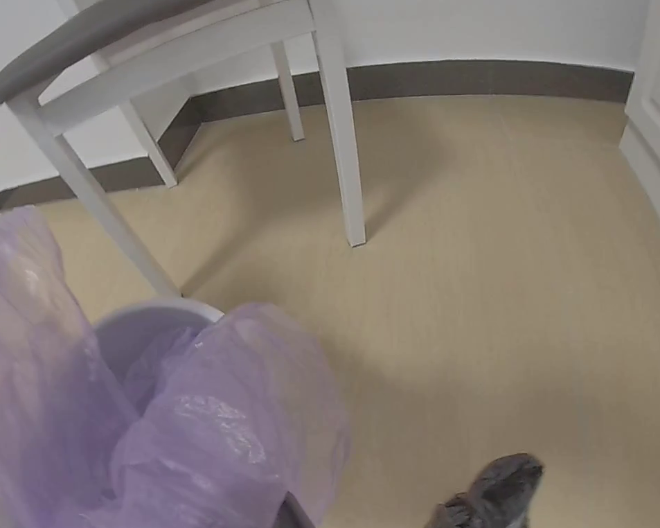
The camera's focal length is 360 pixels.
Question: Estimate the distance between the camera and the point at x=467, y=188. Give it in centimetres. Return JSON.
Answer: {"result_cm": 67.1}

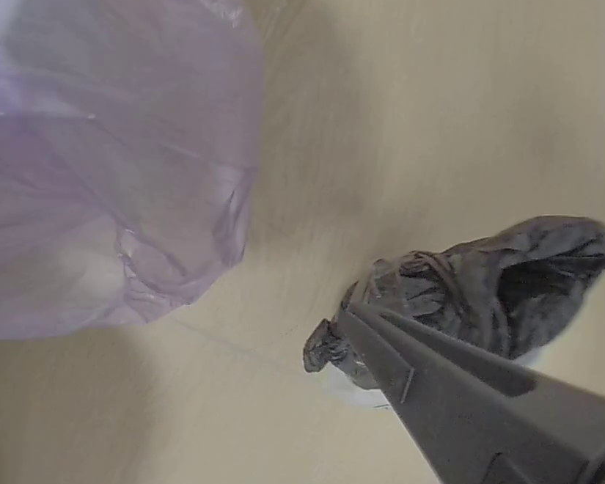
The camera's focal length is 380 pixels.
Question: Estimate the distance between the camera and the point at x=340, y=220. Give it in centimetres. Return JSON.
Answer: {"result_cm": 30.3}

